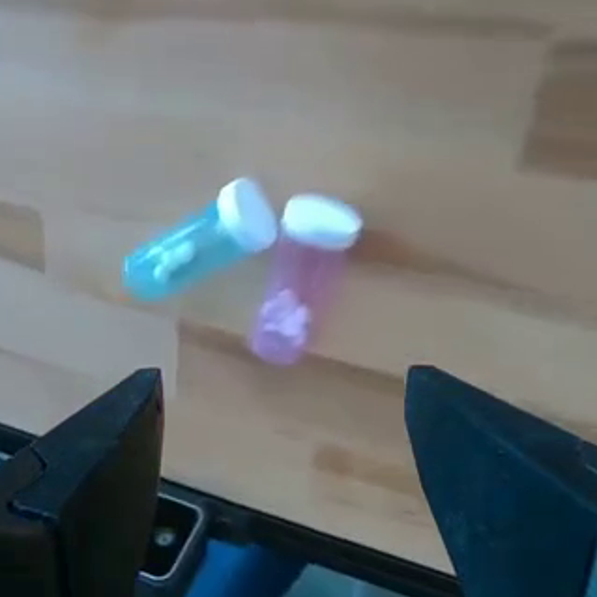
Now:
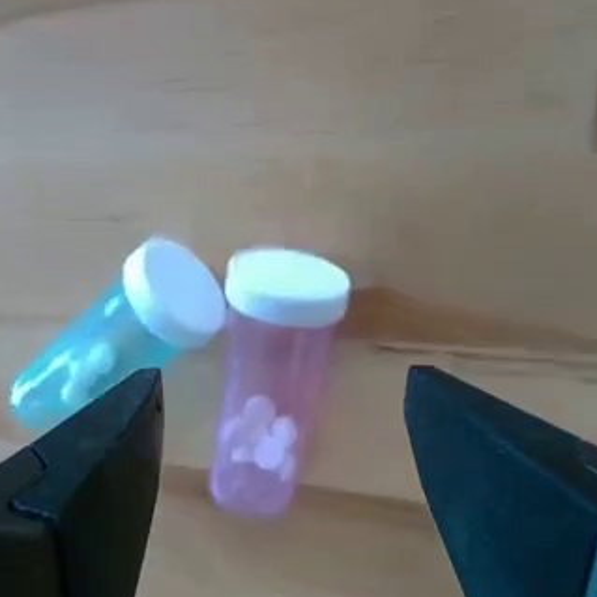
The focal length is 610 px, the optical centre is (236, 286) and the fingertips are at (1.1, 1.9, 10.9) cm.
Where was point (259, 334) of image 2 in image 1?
[297, 249]
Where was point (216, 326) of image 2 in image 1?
[271, 240]
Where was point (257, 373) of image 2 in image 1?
[291, 274]
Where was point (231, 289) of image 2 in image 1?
[285, 219]
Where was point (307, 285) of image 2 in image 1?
[334, 223]
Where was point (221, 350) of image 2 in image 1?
[271, 256]
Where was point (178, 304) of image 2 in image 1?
[251, 223]
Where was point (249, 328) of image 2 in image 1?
[292, 244]
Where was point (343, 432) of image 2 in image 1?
[342, 321]
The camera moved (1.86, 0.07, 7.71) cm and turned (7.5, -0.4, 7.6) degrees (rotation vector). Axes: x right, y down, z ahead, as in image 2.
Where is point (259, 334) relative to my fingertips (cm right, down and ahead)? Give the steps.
In image 1: (297, 249)
Lens distortion: small
With the camera's turn undone = (297, 249) rotated by (-7.5, 0.4, -7.6) degrees = (301, 321)
Disparity in x = 301 − 259 = 42 px
Pixels from centre = 301 − 236 = 65 px
Depth = (focal length × move right − pixels from centre × move ahead) / disparity = (610 × 1.86 − 65 × 7.71) / 42 = (1134.6 − 501.15) / 42 = 633.45 / 42 = 15.1 cm
Right of the camera = (x − centre x) × depth / focal length = (259 − 236) × 15.1 / 610 = 0.6 cm
Down from the camera = (y − centre y) × depth / focal length = (334 − 286) × 15.1 / 610 = 1.2 cm
From the fingertips = (right, down, depth) − fingertips = (0.6, 1.2, 15.1) − (1.1, 1.9, 10.9) = (-0.5, -0.7, 4.2) cm
Between the fingers? no
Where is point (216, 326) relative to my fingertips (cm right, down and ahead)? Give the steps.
In image 1: (271, 240)
Lens distortion: small
With the camera's turn undone = (271, 240) rotated by (-7.5, 0.4, -7.6) degrees = (274, 315)
Disparity in x = 274 − 216 = 58 px
Pixels from centre = 274 − 236 = 38 px
Depth = (focal length × move right − pixels from centre × move ahead) / disparity = (610 × 1.86 − 38 × 7.71) / 58 = (1134.6 − 292.98) / 58 = 841.62 / 58 = 14.5 cm
Right of the camera = (x − centre x) × depth / focal length = (216 − 236) × 14.5 / 610 = -0.5 cm
Down from the camera = (y − centre y) × depth / focal length = (326 − 286) × 14.5 / 610 = 1.0 cm
From the fingertips = (right, down, depth) − fingertips = (-0.5, 1.0, 14.5) − (1.1, 1.9, 10.9) = (-1.6, -0.9, 3.6) cm
Between the fingers? no
